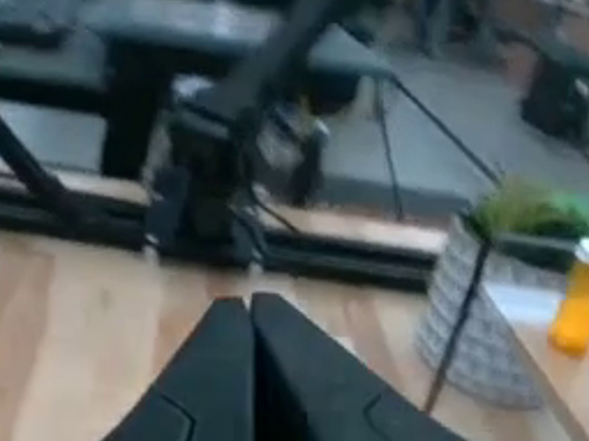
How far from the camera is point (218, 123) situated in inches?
27.94

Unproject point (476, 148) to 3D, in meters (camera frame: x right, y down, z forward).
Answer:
(1.009, -0.411, 4.476)

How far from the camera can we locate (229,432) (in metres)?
0.068

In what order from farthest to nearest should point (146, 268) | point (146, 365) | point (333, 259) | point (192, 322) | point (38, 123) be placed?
point (38, 123) > point (333, 259) > point (146, 268) > point (192, 322) > point (146, 365)

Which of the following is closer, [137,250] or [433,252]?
[137,250]

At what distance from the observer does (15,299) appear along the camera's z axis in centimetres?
62.6

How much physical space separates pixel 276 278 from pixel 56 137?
84.2cm

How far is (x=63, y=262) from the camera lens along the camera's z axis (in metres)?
0.704

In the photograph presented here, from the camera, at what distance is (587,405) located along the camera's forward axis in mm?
405

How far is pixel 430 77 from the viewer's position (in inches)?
212.78

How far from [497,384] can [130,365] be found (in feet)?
0.986

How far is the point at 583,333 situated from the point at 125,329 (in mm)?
350

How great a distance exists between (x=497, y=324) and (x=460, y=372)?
0.192m

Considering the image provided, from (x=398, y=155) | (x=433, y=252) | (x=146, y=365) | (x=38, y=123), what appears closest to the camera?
(x=146, y=365)

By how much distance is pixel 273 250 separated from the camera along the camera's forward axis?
796mm

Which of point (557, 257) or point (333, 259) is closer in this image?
point (557, 257)

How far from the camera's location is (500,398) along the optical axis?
658 millimetres

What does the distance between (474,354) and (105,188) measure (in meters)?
0.460

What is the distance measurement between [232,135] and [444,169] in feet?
11.182

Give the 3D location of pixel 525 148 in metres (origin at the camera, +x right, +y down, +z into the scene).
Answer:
(1.331, -0.427, 4.689)

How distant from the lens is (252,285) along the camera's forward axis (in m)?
0.750

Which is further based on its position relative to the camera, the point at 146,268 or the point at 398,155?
the point at 398,155

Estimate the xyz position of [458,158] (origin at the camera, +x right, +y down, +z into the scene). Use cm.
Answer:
(85.7, -33.9, 422.7)
